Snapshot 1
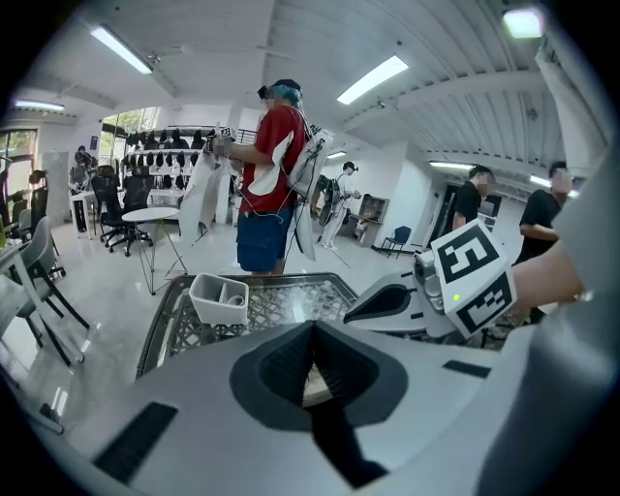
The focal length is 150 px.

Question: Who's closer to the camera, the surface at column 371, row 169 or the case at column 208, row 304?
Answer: case at column 208, row 304

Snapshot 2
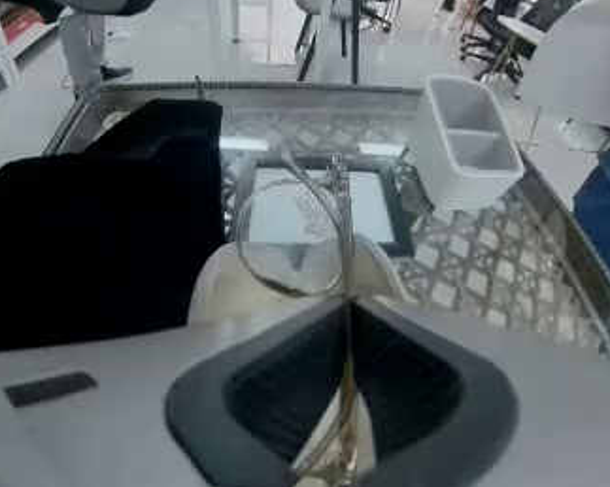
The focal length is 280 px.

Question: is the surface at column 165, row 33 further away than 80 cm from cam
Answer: Yes.

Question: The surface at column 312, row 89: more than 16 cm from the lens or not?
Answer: Yes.

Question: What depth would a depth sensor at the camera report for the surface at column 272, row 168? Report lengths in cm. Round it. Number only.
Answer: 27

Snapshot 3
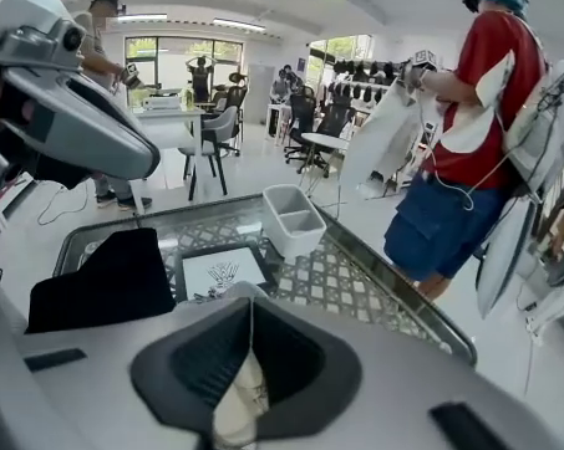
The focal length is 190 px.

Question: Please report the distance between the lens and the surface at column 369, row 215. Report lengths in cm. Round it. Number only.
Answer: 194

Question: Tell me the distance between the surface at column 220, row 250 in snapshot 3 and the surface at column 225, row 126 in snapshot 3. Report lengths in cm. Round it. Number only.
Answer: 135

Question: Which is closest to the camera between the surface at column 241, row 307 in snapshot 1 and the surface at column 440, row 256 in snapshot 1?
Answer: surface at column 440, row 256 in snapshot 1

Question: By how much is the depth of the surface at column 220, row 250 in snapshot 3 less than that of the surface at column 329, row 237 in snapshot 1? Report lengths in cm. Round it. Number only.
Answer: 256

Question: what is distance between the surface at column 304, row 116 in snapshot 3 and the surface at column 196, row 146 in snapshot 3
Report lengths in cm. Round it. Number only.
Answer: 197

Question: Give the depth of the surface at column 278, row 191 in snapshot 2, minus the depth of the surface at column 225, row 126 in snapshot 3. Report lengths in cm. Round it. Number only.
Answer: -107

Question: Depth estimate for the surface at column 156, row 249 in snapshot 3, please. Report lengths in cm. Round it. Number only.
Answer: 27

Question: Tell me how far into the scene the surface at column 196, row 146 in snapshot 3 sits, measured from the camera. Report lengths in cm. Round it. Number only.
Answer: 116

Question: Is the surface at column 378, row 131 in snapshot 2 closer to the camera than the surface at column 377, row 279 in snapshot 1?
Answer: Yes.

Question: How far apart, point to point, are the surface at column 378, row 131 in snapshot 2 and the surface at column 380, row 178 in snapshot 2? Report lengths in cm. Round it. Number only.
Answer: 11

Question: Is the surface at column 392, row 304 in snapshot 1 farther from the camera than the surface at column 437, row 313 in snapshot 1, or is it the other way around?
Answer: surface at column 392, row 304 in snapshot 1

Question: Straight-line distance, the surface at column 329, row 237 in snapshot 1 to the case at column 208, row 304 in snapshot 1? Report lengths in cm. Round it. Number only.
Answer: 273

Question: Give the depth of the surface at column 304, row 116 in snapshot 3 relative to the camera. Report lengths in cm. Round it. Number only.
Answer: 252

